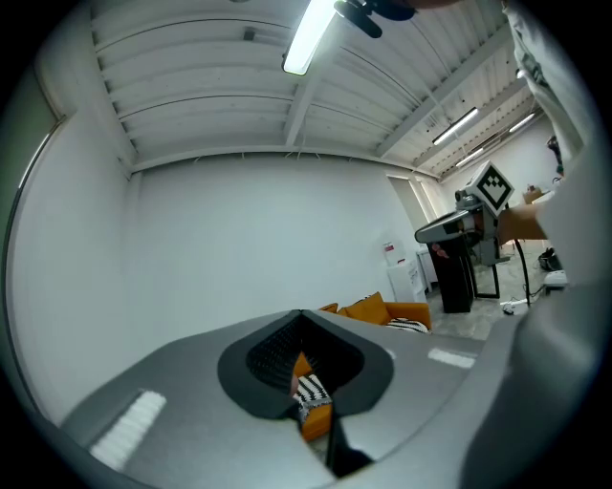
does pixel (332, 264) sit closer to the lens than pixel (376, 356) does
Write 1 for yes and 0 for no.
0
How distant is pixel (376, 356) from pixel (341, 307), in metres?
1.57 meters
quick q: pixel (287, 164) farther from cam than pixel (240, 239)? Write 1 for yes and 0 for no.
1
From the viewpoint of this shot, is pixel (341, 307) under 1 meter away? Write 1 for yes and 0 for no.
0
